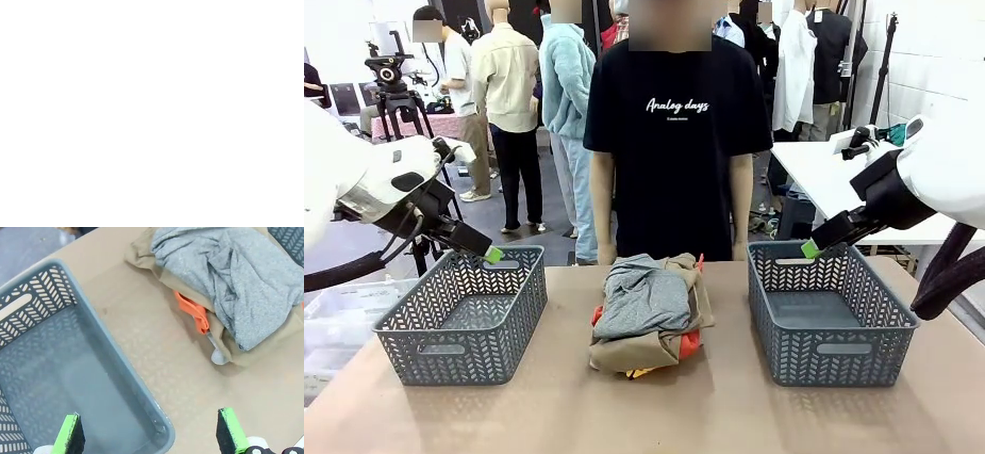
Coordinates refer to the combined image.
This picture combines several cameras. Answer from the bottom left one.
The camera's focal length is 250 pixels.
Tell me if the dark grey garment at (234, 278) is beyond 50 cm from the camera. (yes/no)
No
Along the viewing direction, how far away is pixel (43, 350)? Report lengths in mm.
413
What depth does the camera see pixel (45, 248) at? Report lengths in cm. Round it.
153
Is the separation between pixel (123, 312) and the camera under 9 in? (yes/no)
No
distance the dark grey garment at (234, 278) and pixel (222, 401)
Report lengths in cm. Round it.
20
